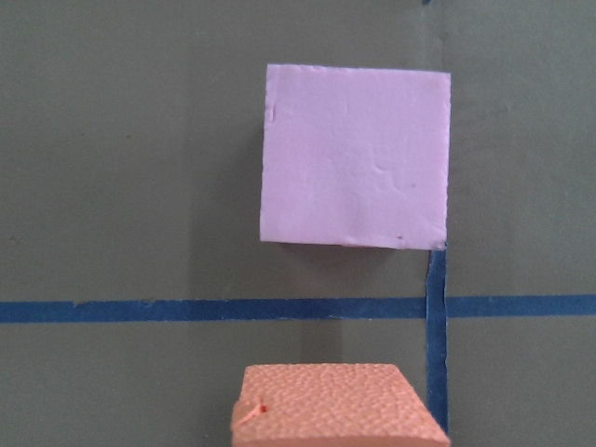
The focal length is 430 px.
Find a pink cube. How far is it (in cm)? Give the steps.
Location: (357, 143)
Edges: (264, 153), (447, 160)
Size in pixels = sqrt((447 - 264)**2 + (160 - 153)**2) = 183 px
Actual size ~ 6.1 cm
Distance = focal length * actual size / size in pixels = 430 * 6.1 / 183 = 14.3 cm
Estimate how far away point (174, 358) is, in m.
0.199
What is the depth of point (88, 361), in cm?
19.8
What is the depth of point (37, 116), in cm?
20.0
